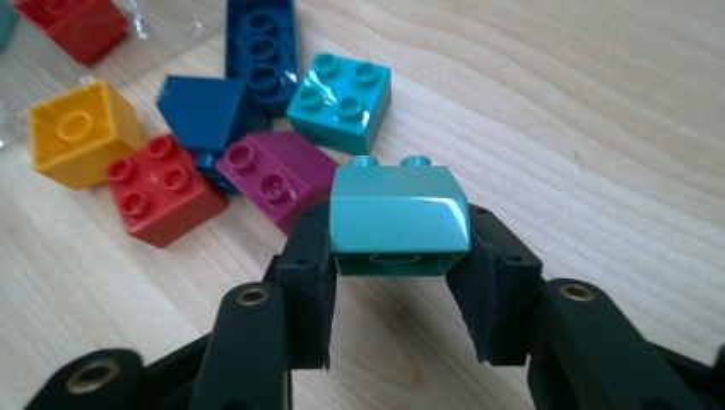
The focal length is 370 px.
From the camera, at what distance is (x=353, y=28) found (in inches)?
6.95

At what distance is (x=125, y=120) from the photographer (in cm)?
15.0

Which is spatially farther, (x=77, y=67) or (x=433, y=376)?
(x=77, y=67)

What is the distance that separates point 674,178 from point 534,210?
2.10 inches

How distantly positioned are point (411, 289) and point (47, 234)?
148 mm

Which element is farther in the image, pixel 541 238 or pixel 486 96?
pixel 486 96

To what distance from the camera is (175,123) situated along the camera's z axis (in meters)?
0.13

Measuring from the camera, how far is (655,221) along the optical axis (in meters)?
0.13

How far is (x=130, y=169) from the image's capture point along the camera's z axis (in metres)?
0.13

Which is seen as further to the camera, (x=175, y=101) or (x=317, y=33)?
(x=317, y=33)

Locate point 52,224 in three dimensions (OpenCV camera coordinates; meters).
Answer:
(-0.128, 0.008, 0.152)

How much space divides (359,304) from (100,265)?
103 mm

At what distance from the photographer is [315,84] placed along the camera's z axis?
0.466 ft

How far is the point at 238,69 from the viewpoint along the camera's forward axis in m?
0.16

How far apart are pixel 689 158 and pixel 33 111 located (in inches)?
9.92

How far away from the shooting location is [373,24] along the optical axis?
0.579 feet

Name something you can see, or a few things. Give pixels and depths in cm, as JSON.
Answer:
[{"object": "magenta brick", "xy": [274, 175], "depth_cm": 11.4}, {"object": "long dark blue brick", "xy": [260, 46], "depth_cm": 16.5}, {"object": "yellow brick", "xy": [79, 132], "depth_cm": 14.8}, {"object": "teal square brick", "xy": [341, 101], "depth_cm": 13.4}, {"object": "red brick", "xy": [161, 187], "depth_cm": 13.3}]

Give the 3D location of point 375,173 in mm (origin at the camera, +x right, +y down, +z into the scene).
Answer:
(3, -8, 96)
